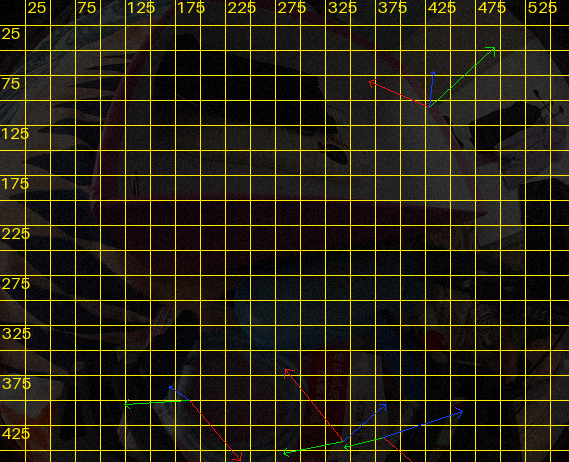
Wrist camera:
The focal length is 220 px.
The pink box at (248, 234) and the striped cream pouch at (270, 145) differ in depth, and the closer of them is the pink box.
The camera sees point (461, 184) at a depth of 18 cm.
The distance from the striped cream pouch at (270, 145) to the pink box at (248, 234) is 12 cm.
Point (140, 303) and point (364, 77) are 36 cm apart.
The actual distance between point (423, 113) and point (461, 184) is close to 11 cm.
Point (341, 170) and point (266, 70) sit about 14 cm from each other.
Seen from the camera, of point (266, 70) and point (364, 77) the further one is point (364, 77).
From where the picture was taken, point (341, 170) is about 19 cm away.
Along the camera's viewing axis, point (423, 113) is 20 cm out.
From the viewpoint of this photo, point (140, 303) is 11 cm away.
